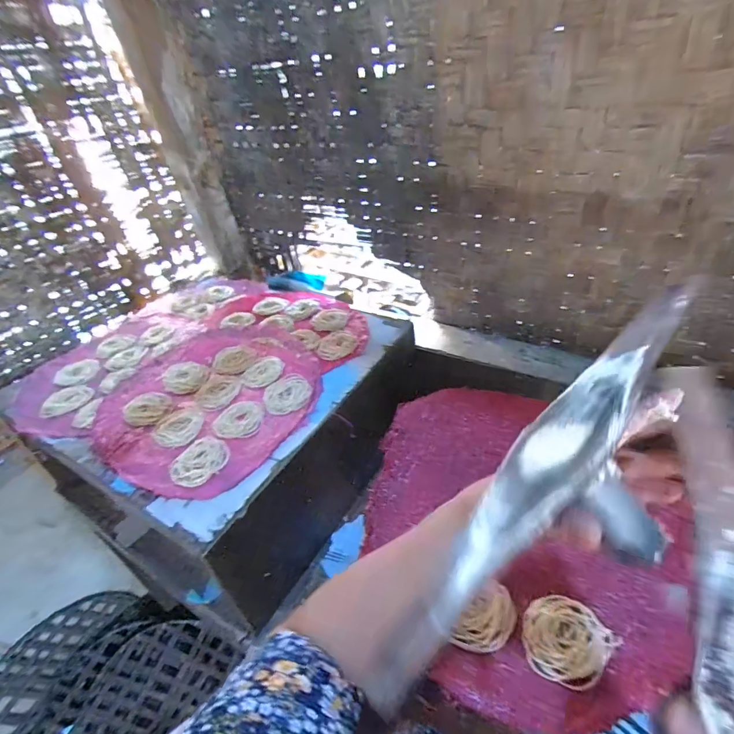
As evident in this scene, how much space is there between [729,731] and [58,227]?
1277mm

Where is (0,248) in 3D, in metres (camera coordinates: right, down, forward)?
(-0.780, -0.252, 0.897)

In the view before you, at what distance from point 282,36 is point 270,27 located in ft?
0.104

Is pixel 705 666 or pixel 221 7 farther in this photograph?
pixel 221 7

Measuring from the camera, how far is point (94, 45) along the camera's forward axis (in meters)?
0.930

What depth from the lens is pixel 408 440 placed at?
0.606 metres

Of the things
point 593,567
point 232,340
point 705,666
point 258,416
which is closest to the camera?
point 705,666

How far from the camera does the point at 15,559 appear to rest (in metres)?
0.965

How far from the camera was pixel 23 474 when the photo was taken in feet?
3.074

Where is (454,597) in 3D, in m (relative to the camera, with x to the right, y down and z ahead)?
(0.043, 0.113, 0.206)

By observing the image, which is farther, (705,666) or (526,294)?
(526,294)

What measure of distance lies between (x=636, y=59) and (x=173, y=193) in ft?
3.550

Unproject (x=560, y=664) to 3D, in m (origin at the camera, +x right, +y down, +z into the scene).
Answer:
(0.171, 0.263, 0.373)

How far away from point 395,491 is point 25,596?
1.022 m

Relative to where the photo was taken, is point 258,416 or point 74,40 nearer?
point 258,416

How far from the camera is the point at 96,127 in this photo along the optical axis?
98.5cm

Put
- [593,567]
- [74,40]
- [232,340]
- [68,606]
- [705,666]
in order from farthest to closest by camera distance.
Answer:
[68,606] → [74,40] → [232,340] → [593,567] → [705,666]

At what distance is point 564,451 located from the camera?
235 mm

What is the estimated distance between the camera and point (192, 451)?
588 mm

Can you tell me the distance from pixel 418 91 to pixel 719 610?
0.815 m

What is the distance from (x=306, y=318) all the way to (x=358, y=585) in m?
0.611

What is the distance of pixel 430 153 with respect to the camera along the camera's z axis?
806 mm

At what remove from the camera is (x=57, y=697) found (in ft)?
3.468
